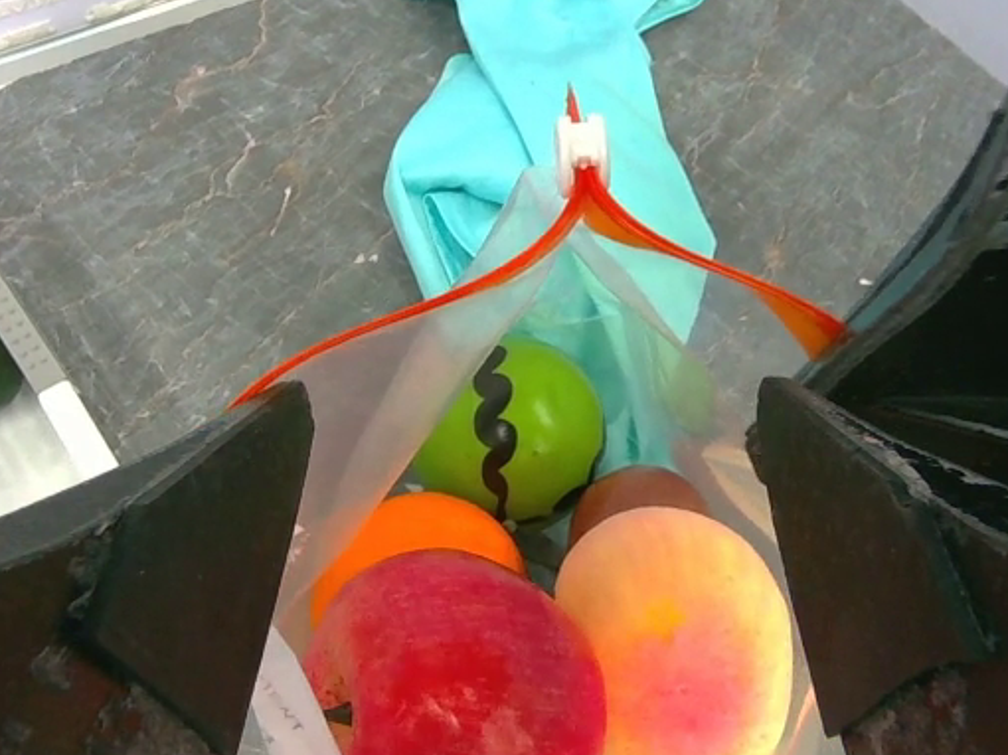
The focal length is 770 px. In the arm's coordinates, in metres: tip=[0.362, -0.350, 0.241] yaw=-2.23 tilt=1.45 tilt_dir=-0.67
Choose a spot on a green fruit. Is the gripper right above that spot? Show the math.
Green fruit: pixel (516, 445)
Spot straight below the gripper: (481, 556)
Offset right in the image ≈ 0.012 m
Offset up in the image ≈ 0.045 m
Image right, in the arm's axes = (cos(yaw), sin(yaw)) = (cos(-2.23), sin(-2.23)) = (-0.612, -0.790)
Image up, in the arm's axes = (-sin(yaw), cos(yaw)) = (0.790, -0.612)
Move = offset right · image right + offset up · image up = 0.012 · (-0.612, -0.790) + 0.045 · (0.790, -0.612) = (0.028, -0.037) m
New position = tip + move = (0.362, -0.350) + (0.028, -0.037) = (0.390, -0.387) m
Length of the move = √(0.028² + (-0.037)²) = 0.046 m
Lined up (within 0.02 m)? 0.046 ≥ 0.02, so no
